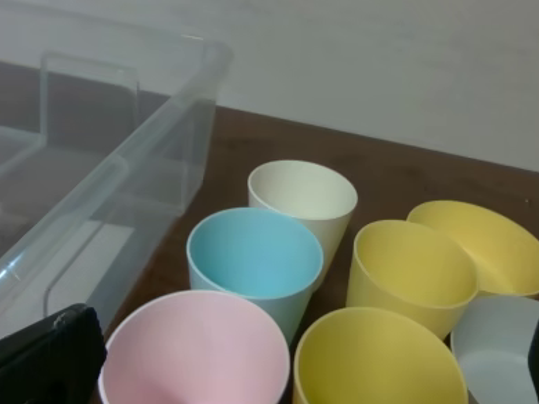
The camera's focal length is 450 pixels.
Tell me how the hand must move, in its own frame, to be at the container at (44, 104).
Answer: Using the gripper's own axes, the move from the fingertips to the container at (44, 104) is 26.2 centimeters to the left, 3.9 centimeters down and 35.5 centimeters forward.
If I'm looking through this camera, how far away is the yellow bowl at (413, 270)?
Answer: About 31.1 centimeters.
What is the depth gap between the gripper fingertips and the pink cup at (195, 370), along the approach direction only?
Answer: The pink cup at (195, 370) is 10.2 centimeters ahead.
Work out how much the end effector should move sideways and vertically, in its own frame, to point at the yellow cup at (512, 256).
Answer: The sideways and vertical offset from the gripper's axis to the yellow cup at (512, 256) is 17.6 centimeters to the right and 15.0 centimeters down.
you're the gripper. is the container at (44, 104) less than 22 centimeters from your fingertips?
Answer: No.
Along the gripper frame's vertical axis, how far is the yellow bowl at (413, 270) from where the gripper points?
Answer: The up/down move of the end effector in its own frame that lines it up with the yellow bowl at (413, 270) is 11.3 centimeters down.
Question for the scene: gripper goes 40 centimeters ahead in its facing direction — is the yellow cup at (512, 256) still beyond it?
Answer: No.
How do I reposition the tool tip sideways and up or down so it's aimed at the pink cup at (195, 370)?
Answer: That's 6.1 centimeters to the left and 11.6 centimeters down.
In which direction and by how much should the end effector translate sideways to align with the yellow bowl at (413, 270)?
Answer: Should be 7.1 centimeters to the right.
